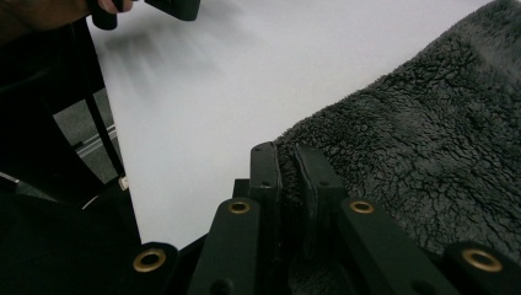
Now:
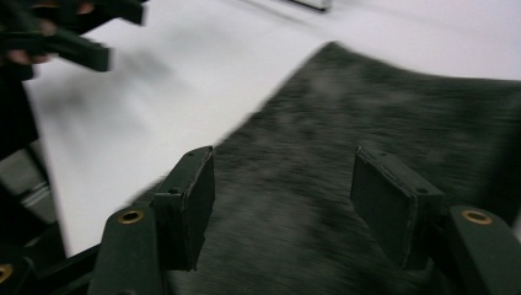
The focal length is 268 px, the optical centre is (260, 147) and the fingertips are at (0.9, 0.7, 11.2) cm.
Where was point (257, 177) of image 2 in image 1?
[414, 167]
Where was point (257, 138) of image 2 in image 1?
[401, 109]
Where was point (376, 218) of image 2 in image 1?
out of view
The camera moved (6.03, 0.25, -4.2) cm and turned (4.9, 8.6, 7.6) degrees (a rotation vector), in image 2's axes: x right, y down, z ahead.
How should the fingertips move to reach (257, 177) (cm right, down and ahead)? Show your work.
In image 1: (414, 167)
Lens distortion: small
Corrected for the turn = (414, 167) rotated by (-4.9, -8.6, -7.6) degrees = (368, 171)
Shift in x = 368 - 257 = 111 px
Pixels from centre = 368 - 260 = 108 px
Depth = (focal length × move right - pixels from centre × move ahead) / shift = (268 × 6.03 - 108 × (-4.2)) / 111 = (1616.04 - (-453.6)) / 111 = 2069.64 / 111 = 18.6 cm
Right of the camera = (x - centre x) × depth / focal length = (257 - 260) × 18.6 / 268 = -0.2 cm
Down from the camera = (y - centre y) × depth / focal length = (177 - 147) × 18.6 / 268 = 2.1 cm
Offset = (right, down, depth) - fingertips = (-0.2, 2.1, 18.6) - (0.9, 0.7, 11.2) = (-1.1, 1.4, 7.4) cm
Between the fingers? no
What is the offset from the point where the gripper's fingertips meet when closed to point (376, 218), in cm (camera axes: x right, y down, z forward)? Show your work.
In image 1: out of view, so can't triangulate
Depth ≈ 8.6 cm
Right of the camera = (x - centre x) × depth / focal length = (376 - 260) × 8.6 / 268 = 3.7 cm
Down from the camera = (y - centre y) × depth / focal length = (218 - 147) × 8.6 / 268 = 2.3 cm
Offset = (right, down, depth) - fingertips = (3.7, 2.3, 8.6) - (0.9, 0.7, 11.2) = (2.8, 1.6, -2.6) cm
Between the fingers? maybe
